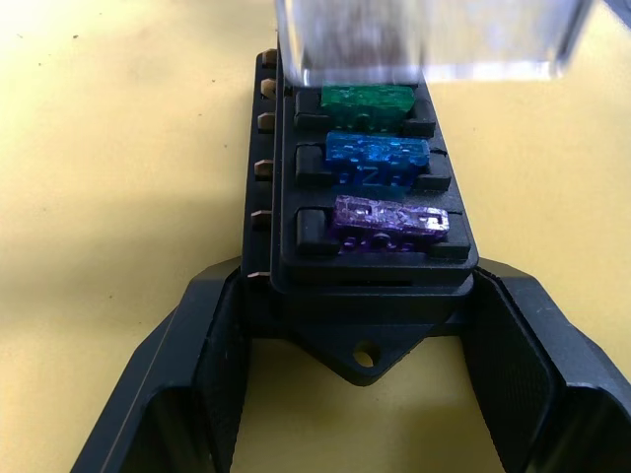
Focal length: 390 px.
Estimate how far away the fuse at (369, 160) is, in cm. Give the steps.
True span ≈ 2.0 cm
Edge pixels: (326, 157), (426, 164)
Apparent span = √((426 − 326)² + (164 − 157)²) = 100 px
Distance = focal length × true span / apparent span = 390 × 2.0 / 100 = 7.8 cm
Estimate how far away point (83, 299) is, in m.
0.094
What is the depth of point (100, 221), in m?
0.107
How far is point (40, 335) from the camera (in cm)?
8.9
